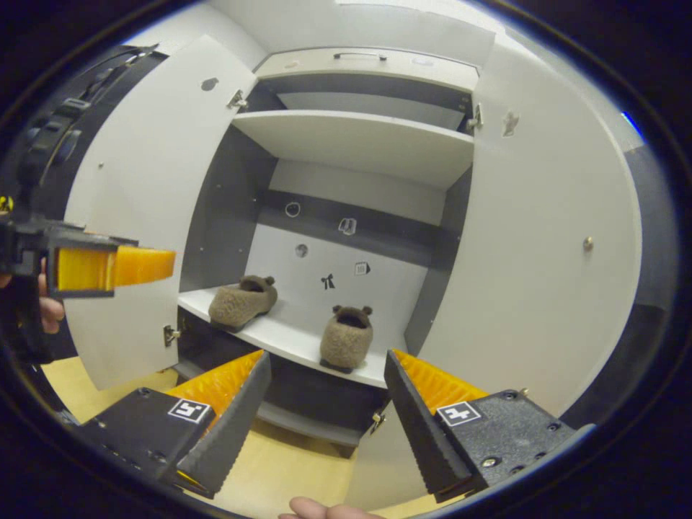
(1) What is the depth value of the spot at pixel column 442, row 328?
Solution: 282 mm.
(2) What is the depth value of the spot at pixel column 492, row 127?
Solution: 216 mm.
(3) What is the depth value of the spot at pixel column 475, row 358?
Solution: 173 mm.
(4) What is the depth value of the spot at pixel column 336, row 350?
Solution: 301 mm.
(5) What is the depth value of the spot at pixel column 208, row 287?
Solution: 490 mm.
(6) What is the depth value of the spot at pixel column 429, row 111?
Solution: 405 mm.
